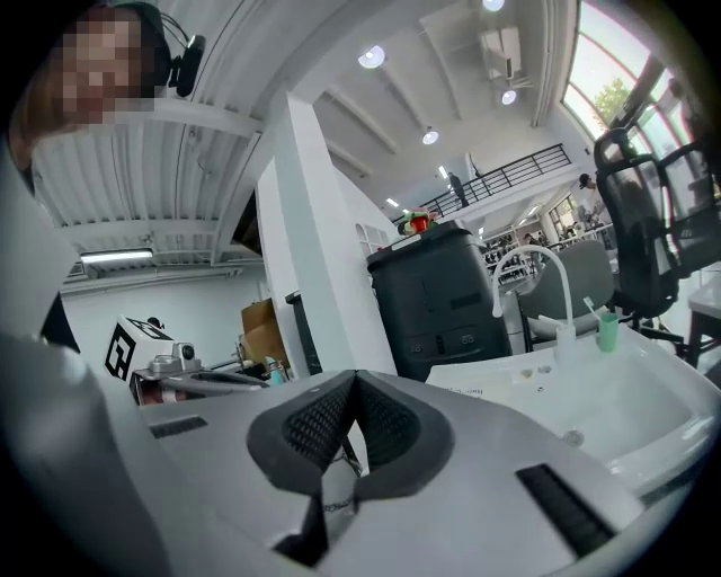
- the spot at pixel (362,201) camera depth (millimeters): 3088
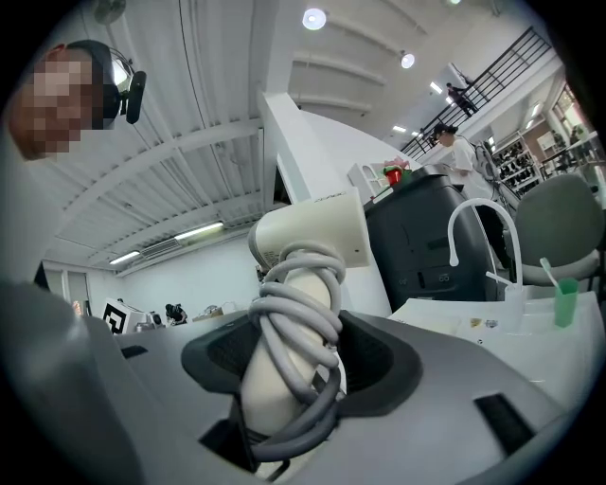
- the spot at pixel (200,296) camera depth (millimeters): 3556
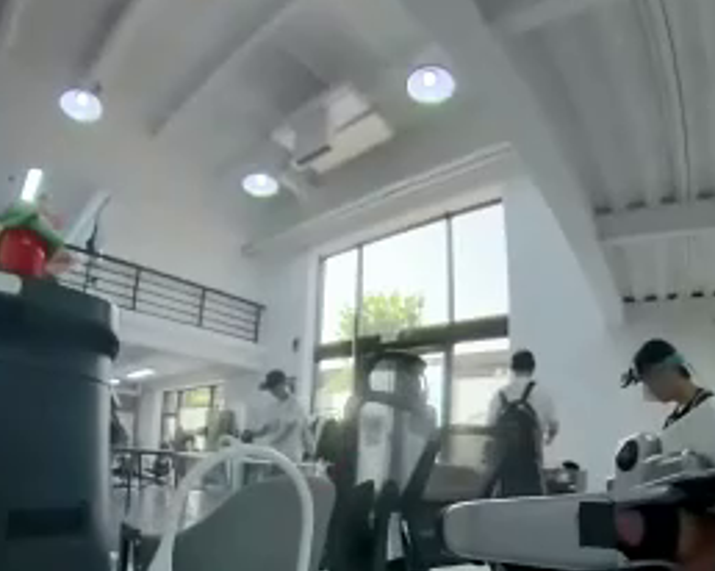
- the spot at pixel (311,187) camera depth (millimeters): 7115
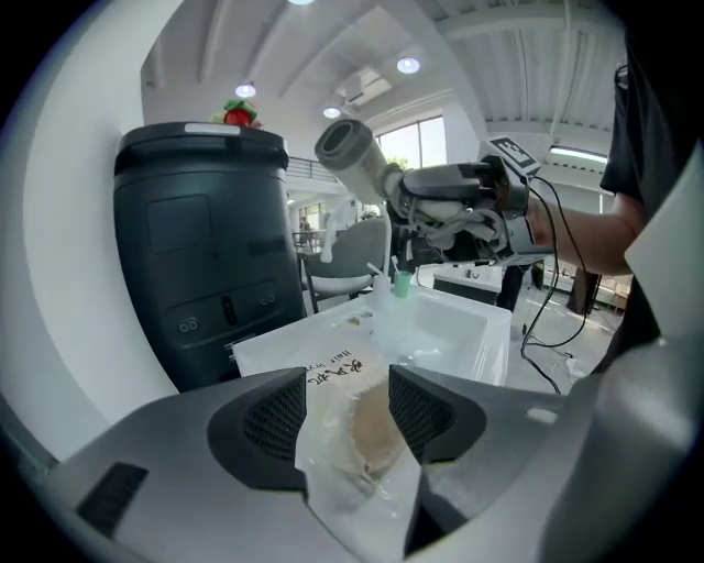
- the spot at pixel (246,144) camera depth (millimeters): 310
